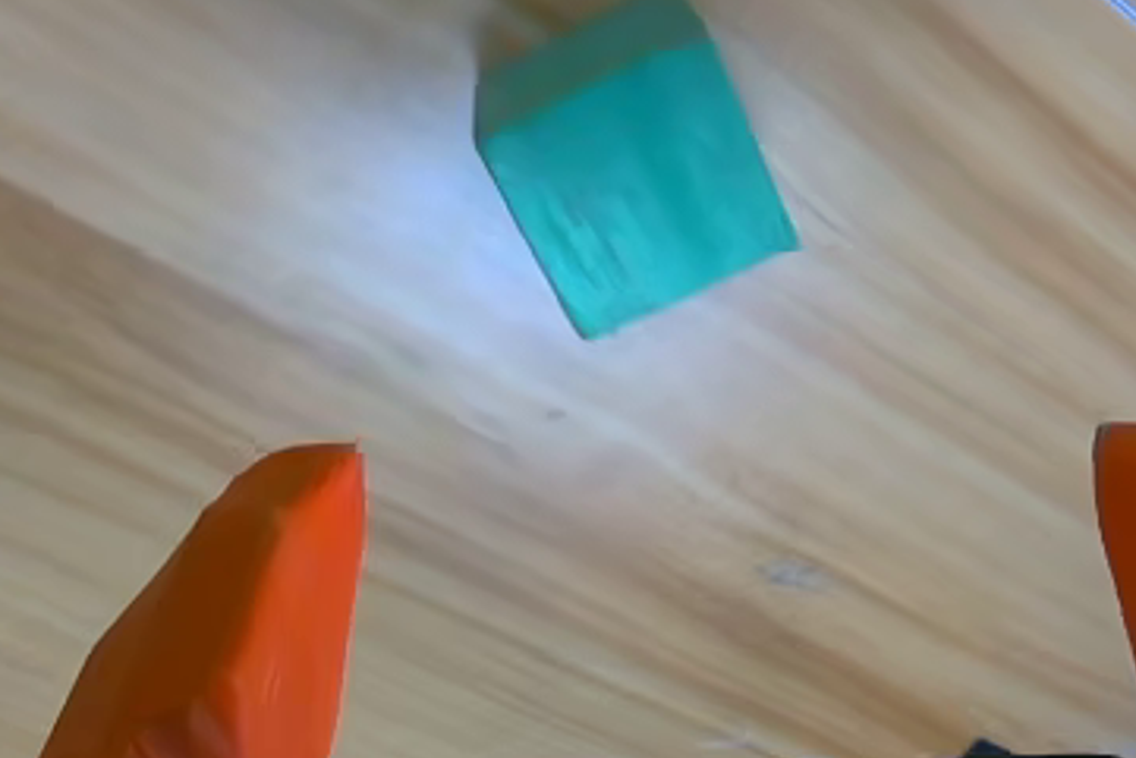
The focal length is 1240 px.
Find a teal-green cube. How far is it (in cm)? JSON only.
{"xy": [618, 149], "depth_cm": 19.5}
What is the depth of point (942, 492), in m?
0.285
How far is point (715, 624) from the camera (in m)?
0.297
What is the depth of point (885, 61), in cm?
23.5
